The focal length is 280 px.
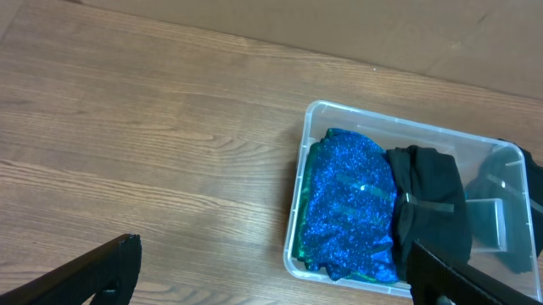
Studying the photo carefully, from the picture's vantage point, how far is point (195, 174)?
1.765ft

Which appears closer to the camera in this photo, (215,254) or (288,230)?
(288,230)

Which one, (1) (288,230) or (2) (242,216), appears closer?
(1) (288,230)

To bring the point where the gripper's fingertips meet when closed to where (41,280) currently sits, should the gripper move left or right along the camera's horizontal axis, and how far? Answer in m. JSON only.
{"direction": "left", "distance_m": 0.052}

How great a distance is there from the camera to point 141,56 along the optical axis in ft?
1.98

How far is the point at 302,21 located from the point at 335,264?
0.48m

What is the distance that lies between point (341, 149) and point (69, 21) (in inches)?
25.87

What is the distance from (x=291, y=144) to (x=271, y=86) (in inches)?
5.59

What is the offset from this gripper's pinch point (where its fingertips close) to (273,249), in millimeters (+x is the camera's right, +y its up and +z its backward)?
(1, -145, -417)

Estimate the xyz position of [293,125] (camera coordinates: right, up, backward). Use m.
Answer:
(0.044, 0.060, -0.595)

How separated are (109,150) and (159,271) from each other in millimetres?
251

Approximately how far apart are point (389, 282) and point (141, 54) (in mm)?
648

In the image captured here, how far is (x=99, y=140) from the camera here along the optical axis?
537mm

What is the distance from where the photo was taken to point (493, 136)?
2.123 feet

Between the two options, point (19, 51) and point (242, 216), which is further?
point (19, 51)

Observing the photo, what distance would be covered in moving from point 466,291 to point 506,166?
564mm

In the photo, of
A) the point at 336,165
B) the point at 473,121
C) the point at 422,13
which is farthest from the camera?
the point at 473,121

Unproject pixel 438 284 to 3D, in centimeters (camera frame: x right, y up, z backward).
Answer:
(4.6, -3.7, -7.7)

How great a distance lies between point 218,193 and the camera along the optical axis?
1.746ft

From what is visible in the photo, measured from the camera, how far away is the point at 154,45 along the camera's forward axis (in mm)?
616

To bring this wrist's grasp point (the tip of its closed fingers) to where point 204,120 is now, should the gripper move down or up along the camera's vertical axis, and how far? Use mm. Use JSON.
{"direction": "up", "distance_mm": 102}

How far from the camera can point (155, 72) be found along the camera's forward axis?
23.44 inches

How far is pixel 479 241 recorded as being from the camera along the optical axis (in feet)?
1.62

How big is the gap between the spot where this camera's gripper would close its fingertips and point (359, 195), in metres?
0.36

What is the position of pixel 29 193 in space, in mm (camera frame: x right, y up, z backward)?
(-442, -72, -493)

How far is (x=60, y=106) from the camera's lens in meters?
0.55

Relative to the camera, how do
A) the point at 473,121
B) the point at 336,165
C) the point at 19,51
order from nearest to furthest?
the point at 336,165 → the point at 19,51 → the point at 473,121
